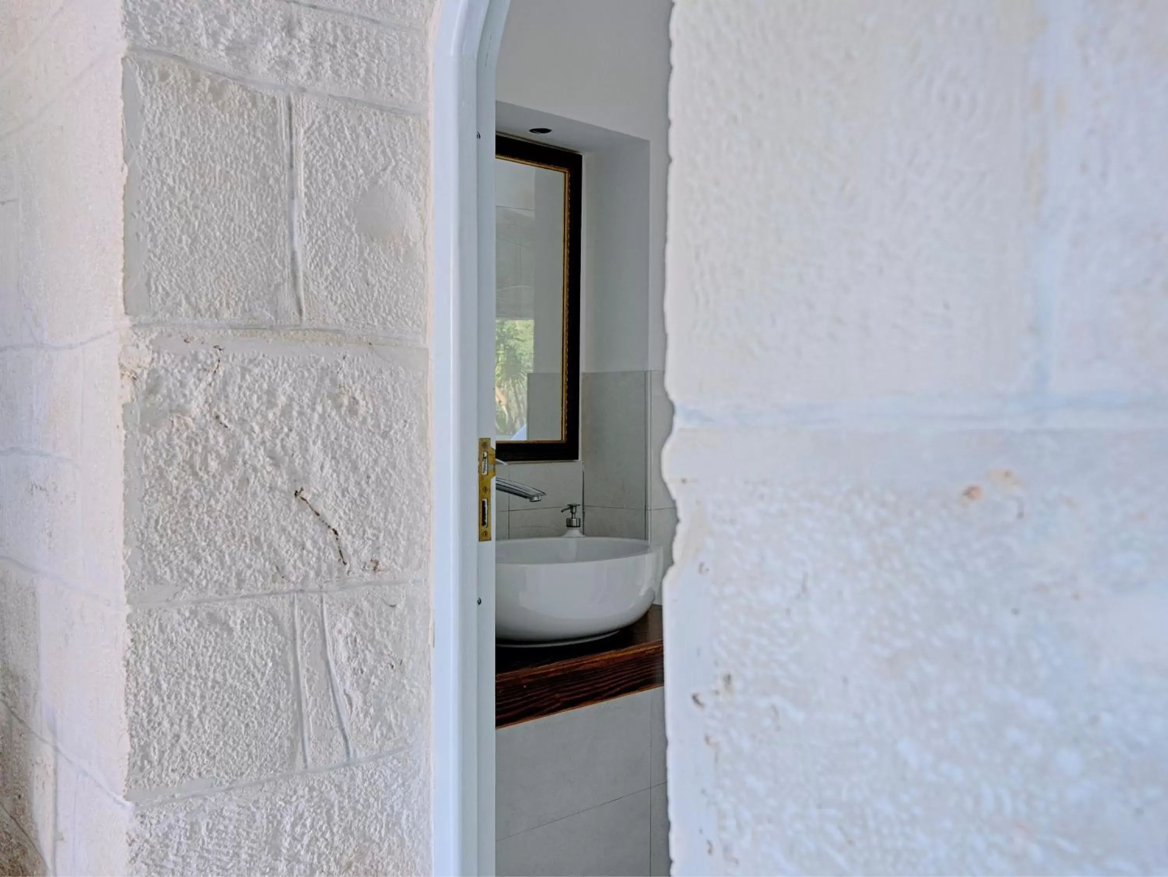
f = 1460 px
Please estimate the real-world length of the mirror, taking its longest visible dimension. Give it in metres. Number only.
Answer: 0.89
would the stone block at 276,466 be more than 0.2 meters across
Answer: yes
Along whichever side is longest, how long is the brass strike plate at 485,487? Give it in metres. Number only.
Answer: 0.17
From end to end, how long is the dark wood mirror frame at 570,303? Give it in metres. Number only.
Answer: 0.90
